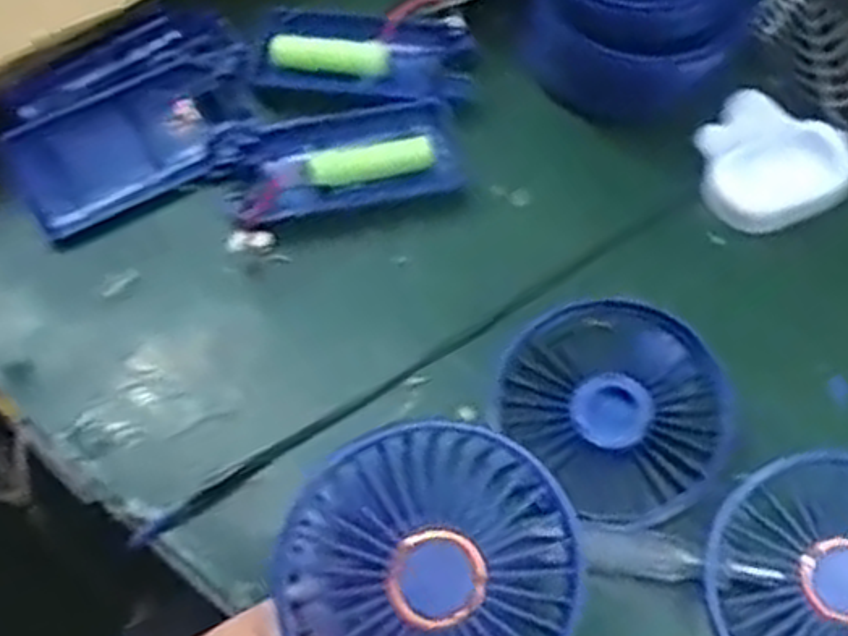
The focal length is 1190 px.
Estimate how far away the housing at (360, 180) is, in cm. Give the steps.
Endpoints: (227, 243), (463, 171)
Real span ≈ 10.1 cm
Apparent span = √((463 - 227)² + (243 - 171)²) = 247 px
Depth = focal length × real span / apparent span = 1190 × 10.1 / 247 = 48.7 cm
